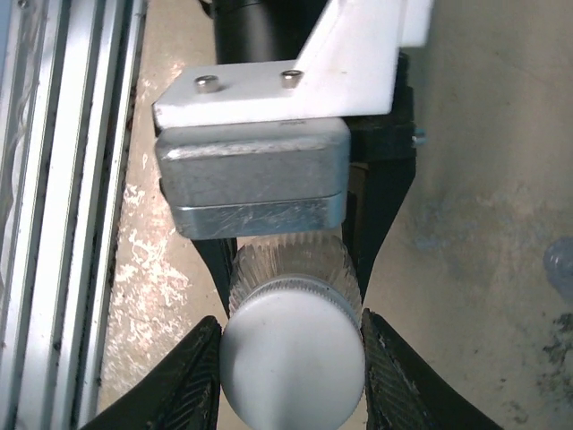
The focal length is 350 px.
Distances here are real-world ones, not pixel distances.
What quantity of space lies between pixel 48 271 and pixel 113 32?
0.211 m

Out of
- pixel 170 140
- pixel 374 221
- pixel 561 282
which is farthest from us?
pixel 561 282

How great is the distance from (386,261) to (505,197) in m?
0.114

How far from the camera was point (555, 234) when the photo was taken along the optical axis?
0.293 metres

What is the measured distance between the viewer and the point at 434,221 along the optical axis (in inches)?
11.55

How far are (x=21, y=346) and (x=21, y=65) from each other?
240mm

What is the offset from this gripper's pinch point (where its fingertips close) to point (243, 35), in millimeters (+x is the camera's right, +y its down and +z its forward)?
(-19, -104, 44)

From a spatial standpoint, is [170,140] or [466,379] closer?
[170,140]

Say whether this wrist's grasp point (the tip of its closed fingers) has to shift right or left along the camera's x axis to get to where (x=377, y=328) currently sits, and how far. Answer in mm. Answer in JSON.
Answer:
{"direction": "right", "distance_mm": 19}

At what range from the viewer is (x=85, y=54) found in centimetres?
29.7

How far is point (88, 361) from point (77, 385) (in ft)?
0.090

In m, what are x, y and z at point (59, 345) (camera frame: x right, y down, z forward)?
(-0.195, 0.114, 0.299)

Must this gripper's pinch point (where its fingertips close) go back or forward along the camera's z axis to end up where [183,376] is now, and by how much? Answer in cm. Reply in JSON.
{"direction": "back", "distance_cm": 3.2}

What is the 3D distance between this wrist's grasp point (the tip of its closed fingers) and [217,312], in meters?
0.213

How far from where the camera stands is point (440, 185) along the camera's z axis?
0.294m

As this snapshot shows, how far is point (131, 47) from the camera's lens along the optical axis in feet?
0.978

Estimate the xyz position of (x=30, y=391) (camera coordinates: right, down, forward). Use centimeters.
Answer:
(-21.7, 15.2, 29.5)

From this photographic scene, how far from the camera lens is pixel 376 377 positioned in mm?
78

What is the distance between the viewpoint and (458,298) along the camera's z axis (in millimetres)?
293

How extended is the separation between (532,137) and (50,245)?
0.419 meters

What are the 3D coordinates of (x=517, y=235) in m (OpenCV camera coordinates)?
(0.195, 0.019, 0.293)

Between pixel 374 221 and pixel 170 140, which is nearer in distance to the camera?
pixel 170 140

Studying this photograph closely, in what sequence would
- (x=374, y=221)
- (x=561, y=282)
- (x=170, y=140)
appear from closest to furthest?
(x=170, y=140) < (x=374, y=221) < (x=561, y=282)

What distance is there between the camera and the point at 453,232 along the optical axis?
0.962 feet

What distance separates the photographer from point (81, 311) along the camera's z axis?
297 mm

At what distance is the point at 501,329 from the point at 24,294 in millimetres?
406
